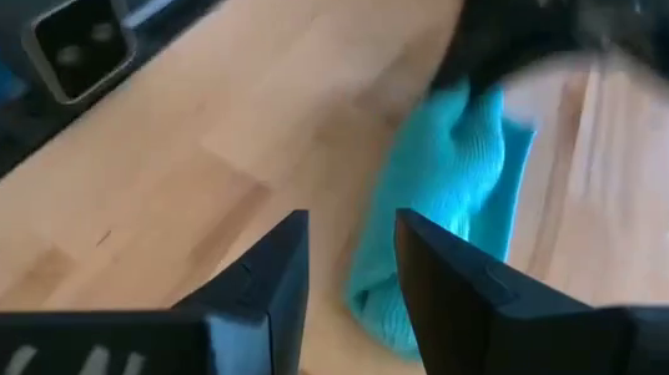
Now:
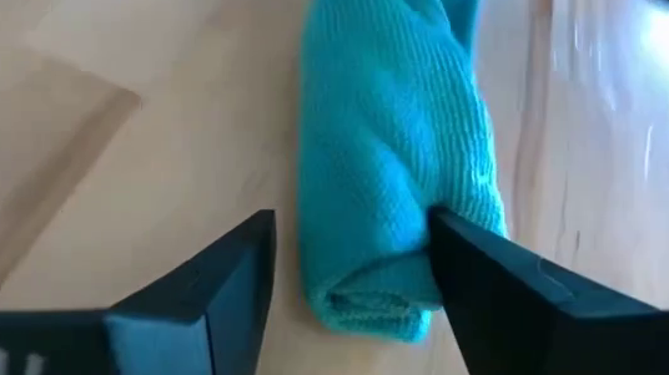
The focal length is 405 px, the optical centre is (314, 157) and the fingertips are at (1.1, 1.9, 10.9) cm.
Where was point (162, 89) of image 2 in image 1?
[285, 184]
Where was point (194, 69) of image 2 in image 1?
[306, 172]
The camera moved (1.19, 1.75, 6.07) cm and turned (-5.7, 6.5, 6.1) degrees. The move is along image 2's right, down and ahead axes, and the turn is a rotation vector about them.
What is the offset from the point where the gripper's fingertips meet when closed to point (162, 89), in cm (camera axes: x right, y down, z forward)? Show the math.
In image 1: (285, 184)
Lens distortion: small
Without the rotation = (285, 184) rotated by (5.7, -6.5, -6.1) degrees = (239, 149)
Shift in x = 239 - 162 = 77 px
Pixels from centre = 239 - 314 = -75 px
Depth = (focal length · move right - pixels from centre · move ahead) / shift = (405 · 1.19 - (-75) · 6.07) / 77 = (481.95 - (-455.25)) / 77 = 937.2 / 77 = 12.2 cm
Right of the camera = (x - centre x) · depth / focal length = (162 - 314) · 12.2 / 405 = -4.6 cm
Down from the camera = (y - centre y) · depth / focal length = (89 - 157) · 12.2 / 405 = -2.0 cm
Offset = (right, down, depth) - fingertips = (-4.6, -2.0, 12.2) - (1.1, 1.9, 10.9) = (-5.7, -3.9, 1.3) cm
Between the fingers? no
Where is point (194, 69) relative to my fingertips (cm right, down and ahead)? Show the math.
In image 1: (306, 172)
Lens distortion: small
Without the rotation = (306, 172) rotated by (5.7, -6.5, -6.1) degrees = (259, 135)
Shift in y = 135 - 69 = 66 px
Pixels from centre = 135 - 157 = -22 px
Depth = (focal length · move down - pixels from centre · move ahead) / shift = (405 · 1.75 - (-22) · 6.07) / 66 = (708.75 - (-133.54)) / 66 = 842.29 / 66 = 12.8 cm
Right of the camera = (x - centre x) · depth / focal length = (194 - 314) · 12.8 / 405 = -3.8 cm
Down from the camera = (y - centre y) · depth / focal length = (69 - 157) · 12.8 / 405 = -2.8 cm
Offset = (right, down, depth) - fingertips = (-3.8, -2.8, 12.8) - (1.1, 1.9, 10.9) = (-4.9, -4.7, 1.9) cm
Between the fingers? no
